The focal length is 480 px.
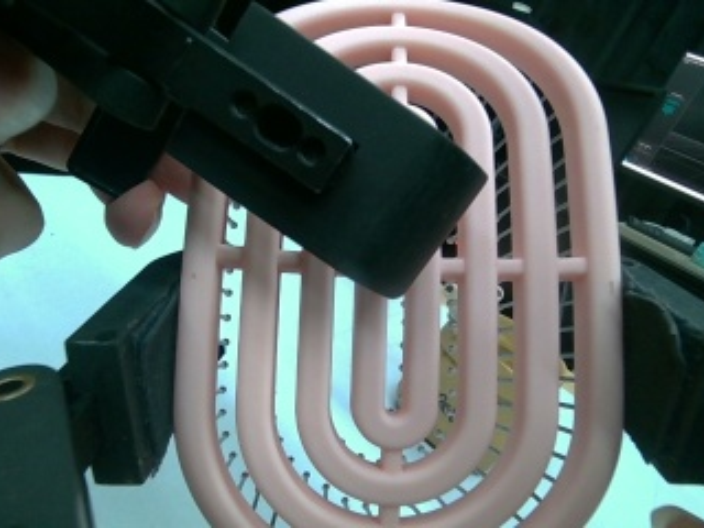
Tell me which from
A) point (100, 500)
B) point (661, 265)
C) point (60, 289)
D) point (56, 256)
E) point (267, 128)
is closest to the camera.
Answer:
point (267, 128)

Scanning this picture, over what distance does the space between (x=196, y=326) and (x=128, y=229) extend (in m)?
0.06

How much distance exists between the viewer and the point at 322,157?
6.3 centimetres

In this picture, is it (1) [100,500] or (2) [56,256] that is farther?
(2) [56,256]

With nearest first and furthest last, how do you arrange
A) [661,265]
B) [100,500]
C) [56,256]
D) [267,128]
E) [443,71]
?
1. [267,128]
2. [443,71]
3. [100,500]
4. [56,256]
5. [661,265]

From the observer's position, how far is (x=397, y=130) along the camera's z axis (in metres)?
0.07

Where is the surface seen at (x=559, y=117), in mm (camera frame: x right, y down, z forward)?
(35, -24, 80)

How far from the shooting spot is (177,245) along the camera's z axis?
0.41 m

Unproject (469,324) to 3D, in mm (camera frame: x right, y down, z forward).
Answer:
(18, 9, 73)

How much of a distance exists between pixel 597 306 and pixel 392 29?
59mm

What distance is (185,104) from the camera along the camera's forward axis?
61mm

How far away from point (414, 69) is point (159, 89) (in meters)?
0.04

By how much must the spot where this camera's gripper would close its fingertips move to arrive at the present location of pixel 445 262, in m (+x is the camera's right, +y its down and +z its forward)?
(0.007, -0.007, -0.037)

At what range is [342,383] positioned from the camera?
329mm

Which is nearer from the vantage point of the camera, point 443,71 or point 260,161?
point 260,161

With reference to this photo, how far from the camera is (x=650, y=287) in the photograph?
7.2 centimetres

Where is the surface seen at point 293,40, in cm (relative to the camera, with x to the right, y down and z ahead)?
(-0.8, -3.0, 6.4)

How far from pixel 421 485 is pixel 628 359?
3.6cm

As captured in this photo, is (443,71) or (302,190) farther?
(443,71)

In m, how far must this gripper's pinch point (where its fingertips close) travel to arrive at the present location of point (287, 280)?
0.32

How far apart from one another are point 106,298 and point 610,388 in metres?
0.31

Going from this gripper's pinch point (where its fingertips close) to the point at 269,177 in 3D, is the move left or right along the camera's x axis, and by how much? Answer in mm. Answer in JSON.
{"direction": "left", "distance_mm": 19}

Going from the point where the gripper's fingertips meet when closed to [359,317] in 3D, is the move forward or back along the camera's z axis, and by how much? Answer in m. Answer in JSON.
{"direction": "back", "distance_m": 0.038}

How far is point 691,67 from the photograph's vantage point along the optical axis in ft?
4.34

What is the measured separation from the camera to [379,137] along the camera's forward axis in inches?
2.52

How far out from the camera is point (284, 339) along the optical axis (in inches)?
13.59

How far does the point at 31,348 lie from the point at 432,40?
262mm
